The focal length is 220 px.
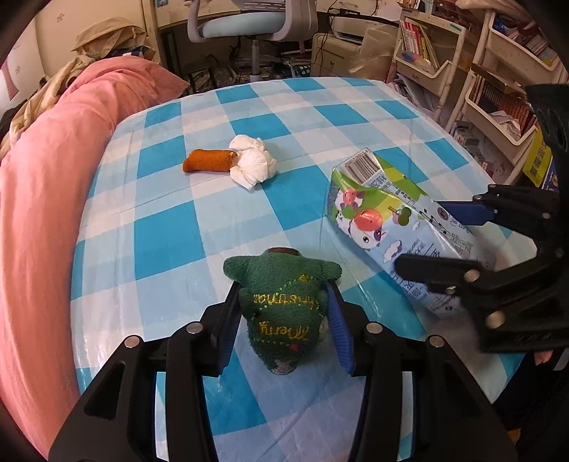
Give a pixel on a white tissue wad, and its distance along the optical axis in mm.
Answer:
(252, 164), 167 mm

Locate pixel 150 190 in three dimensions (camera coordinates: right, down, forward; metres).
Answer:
(-0.121, -0.037, 0.172)

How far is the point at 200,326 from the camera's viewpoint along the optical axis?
7.4 centimetres

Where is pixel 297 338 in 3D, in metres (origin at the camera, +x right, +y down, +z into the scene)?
(0.007, 0.049, 0.091)

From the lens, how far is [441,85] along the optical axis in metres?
0.519

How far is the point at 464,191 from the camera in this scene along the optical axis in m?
0.185

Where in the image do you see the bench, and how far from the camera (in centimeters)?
[170, 248], 14.2 centimeters

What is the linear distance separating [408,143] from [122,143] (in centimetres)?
36.9

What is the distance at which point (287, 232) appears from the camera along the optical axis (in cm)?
15.3

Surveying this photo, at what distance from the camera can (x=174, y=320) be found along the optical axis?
115 millimetres

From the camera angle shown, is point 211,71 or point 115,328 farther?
point 211,71

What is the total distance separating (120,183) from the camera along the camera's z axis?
0.176 m

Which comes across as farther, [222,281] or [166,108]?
[166,108]

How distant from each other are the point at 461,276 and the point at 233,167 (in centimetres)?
17.8

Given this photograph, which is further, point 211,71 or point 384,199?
point 211,71

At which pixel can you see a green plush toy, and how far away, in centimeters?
(284, 305), 9.7 centimeters

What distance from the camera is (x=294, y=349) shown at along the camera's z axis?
3.59 inches

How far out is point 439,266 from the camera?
91 mm

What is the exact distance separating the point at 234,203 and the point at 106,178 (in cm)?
16.4

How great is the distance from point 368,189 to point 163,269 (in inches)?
5.65
